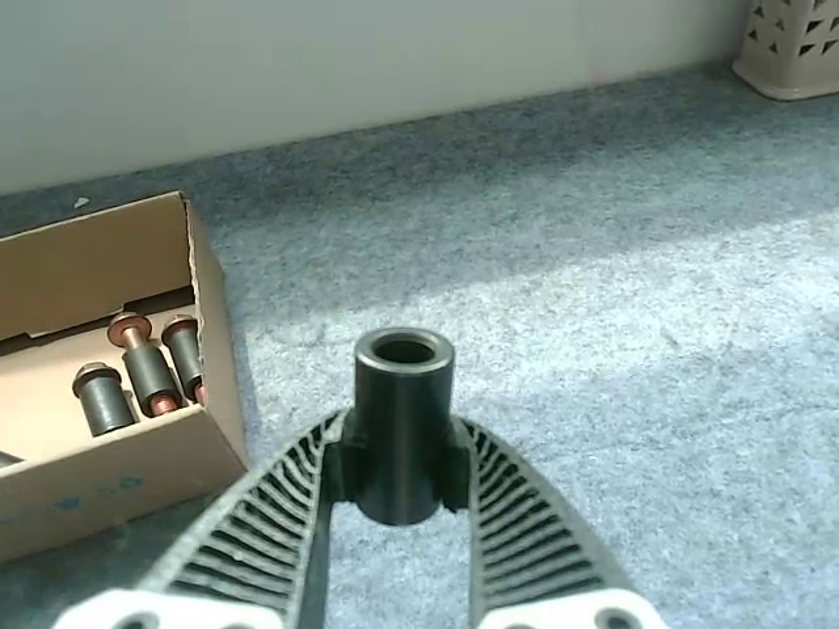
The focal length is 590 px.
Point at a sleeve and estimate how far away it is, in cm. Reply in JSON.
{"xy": [403, 392], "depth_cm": 11.0}
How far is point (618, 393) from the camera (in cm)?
26.1
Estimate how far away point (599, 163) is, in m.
0.388
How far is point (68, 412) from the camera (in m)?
0.284
